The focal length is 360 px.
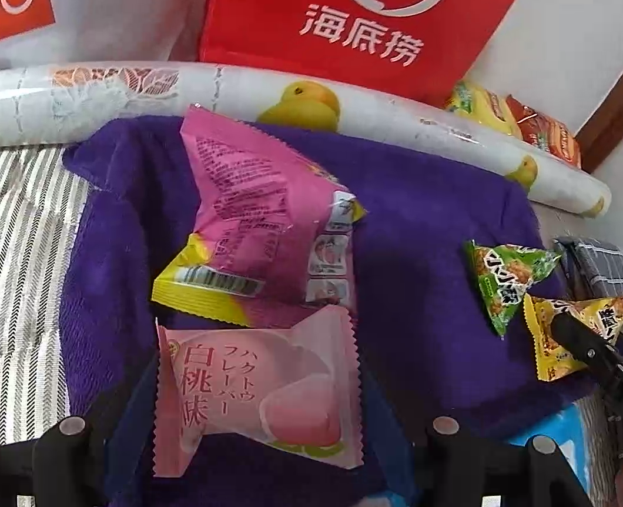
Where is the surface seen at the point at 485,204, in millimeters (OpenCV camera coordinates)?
(159, -44, 298)

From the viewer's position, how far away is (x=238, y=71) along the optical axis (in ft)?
0.65

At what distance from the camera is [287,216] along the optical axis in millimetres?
154

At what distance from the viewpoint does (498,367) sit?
226 mm

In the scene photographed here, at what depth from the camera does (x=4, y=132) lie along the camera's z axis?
15.3cm

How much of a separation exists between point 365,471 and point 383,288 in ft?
0.39

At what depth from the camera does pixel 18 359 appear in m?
0.12

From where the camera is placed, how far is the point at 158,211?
176 mm

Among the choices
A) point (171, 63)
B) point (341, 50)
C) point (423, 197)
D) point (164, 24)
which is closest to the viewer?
point (171, 63)

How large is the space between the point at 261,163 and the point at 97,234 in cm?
7.9

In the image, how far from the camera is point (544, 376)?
18.5cm

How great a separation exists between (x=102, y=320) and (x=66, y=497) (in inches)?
3.44

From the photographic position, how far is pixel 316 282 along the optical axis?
0.17 m

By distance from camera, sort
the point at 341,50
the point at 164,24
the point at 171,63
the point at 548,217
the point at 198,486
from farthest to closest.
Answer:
the point at 548,217
the point at 341,50
the point at 164,24
the point at 171,63
the point at 198,486

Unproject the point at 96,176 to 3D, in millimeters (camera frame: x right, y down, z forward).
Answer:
(-123, -46, 178)

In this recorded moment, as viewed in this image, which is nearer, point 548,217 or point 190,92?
point 190,92

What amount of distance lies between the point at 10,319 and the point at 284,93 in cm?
20.3

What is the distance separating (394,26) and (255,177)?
177mm

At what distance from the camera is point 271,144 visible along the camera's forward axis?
0.17 metres

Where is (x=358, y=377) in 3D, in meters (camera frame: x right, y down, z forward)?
(0.015, 0.037, 0.105)

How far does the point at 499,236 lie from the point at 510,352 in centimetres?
10.8

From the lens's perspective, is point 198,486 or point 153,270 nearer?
point 198,486

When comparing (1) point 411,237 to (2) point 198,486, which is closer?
(2) point 198,486
